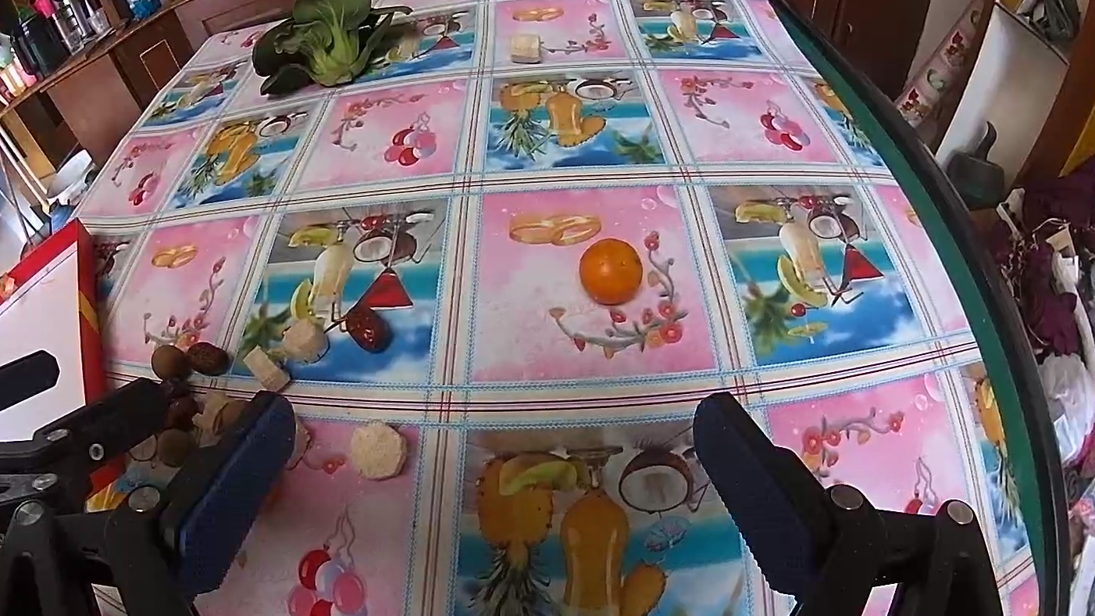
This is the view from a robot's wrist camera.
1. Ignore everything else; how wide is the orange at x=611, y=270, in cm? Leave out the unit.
3.5
